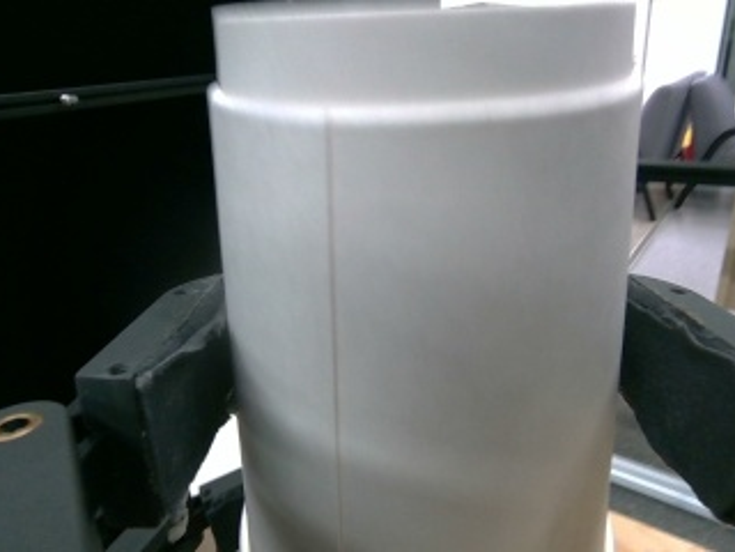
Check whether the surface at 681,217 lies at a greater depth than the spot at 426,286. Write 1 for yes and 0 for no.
1
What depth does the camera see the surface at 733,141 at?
9.6 feet
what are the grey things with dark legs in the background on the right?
chairs
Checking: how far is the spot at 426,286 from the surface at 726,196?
13.1 feet
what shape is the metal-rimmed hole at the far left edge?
it's round, looking like an oval from this angle.
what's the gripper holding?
a white paper-like cup or tub
